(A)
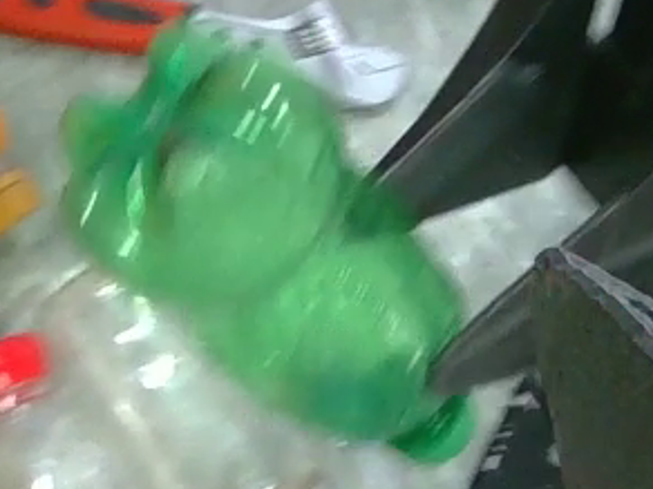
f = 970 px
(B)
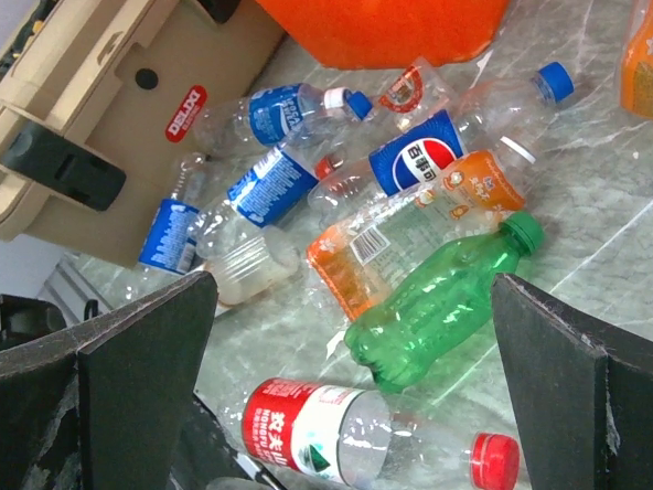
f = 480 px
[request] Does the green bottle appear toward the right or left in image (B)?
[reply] right
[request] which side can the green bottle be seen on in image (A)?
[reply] left
